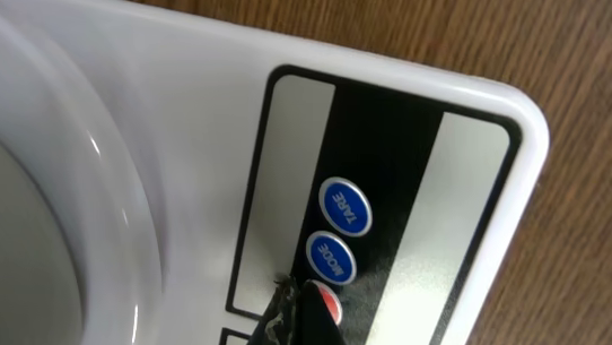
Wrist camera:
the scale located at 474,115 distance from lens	7.7 cm
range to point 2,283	9.7 cm
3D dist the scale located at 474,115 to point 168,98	7.2 cm
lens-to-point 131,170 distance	9.1 cm
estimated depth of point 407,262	8.8 cm
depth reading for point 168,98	9.2 cm
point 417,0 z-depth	9.0 cm
